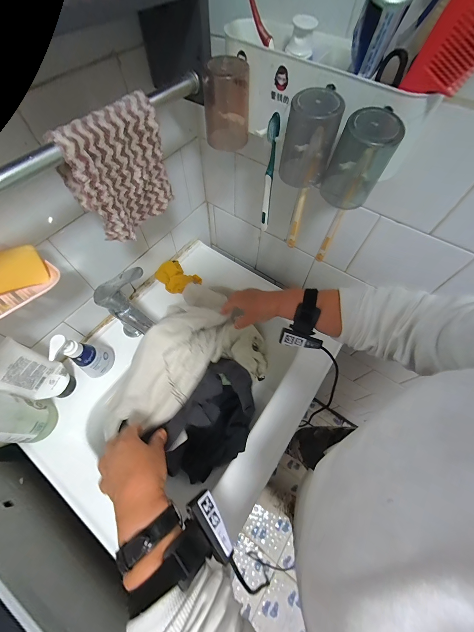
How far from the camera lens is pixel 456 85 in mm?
228

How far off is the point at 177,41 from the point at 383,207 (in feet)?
1.228

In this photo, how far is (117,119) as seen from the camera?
270 millimetres

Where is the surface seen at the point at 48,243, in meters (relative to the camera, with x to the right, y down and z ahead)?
(-0.299, -0.116, 0.379)

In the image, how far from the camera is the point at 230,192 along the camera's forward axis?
586 mm

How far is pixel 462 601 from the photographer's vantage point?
129 millimetres

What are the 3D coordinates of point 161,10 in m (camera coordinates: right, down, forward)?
(-0.095, -0.383, 0.299)

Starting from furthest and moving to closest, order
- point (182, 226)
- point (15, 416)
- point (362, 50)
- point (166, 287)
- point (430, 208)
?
point (182, 226)
point (166, 287)
point (15, 416)
point (430, 208)
point (362, 50)

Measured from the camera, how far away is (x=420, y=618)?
136 mm

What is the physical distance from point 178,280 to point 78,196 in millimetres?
321

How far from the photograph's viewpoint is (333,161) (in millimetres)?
295

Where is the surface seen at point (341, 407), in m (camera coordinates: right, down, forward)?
(0.519, 0.453, 1.190)

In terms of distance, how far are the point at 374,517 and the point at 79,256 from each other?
543 mm

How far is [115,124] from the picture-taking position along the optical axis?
0.270m

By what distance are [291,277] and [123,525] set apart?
604 mm

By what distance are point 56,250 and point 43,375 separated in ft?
0.769

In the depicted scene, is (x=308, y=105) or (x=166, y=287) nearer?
(x=308, y=105)

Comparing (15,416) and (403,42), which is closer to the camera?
(403,42)

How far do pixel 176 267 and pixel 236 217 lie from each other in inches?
8.24

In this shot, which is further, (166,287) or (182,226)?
(182,226)

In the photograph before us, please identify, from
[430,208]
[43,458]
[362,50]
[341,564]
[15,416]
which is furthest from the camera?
[43,458]

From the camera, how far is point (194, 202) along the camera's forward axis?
0.618 m

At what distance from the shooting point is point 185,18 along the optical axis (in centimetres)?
28.9
